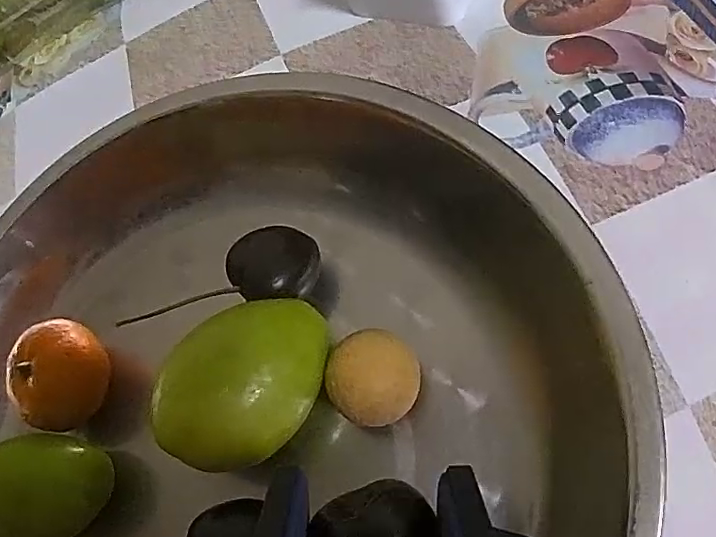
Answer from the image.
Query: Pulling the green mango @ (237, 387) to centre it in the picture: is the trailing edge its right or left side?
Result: left
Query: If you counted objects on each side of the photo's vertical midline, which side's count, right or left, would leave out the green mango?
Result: right
